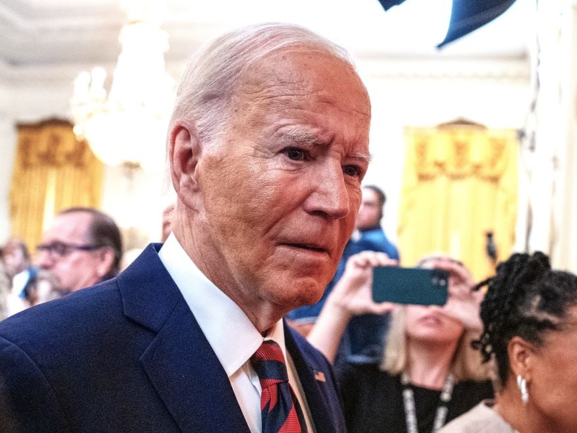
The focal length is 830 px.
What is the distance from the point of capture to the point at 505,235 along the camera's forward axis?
508 inches

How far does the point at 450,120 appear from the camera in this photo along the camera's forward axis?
43.4ft

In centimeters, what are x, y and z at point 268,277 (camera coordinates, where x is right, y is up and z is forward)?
(-3, -10, 130)

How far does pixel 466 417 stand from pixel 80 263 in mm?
2214

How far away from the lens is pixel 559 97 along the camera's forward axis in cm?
719

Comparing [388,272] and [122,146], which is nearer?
[388,272]

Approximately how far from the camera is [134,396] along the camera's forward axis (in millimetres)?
1212

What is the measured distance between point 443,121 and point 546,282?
1086 centimetres

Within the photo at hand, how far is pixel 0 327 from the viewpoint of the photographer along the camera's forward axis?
47.2 inches

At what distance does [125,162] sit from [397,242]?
16.4 ft

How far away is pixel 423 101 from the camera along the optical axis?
1336 centimetres

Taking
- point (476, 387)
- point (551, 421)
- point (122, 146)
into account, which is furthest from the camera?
point (122, 146)

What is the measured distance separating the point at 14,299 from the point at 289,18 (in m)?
8.64

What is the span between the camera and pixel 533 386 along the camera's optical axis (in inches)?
98.7

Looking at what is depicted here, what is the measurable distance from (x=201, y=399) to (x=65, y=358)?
0.71 feet

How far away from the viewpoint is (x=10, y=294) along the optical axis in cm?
412

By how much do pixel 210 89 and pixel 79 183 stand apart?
13897 millimetres

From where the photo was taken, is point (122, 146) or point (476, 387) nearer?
point (476, 387)

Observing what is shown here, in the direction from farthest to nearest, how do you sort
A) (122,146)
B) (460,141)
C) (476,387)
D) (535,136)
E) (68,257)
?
(460,141) → (122,146) → (535,136) → (68,257) → (476,387)

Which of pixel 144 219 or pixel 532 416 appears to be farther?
pixel 144 219

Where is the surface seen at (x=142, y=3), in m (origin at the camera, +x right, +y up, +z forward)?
(-1.91, 2.79, 10.87)

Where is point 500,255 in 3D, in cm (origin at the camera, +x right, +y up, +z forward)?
(322, -58, 1260)

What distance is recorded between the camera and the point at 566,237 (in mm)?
9239
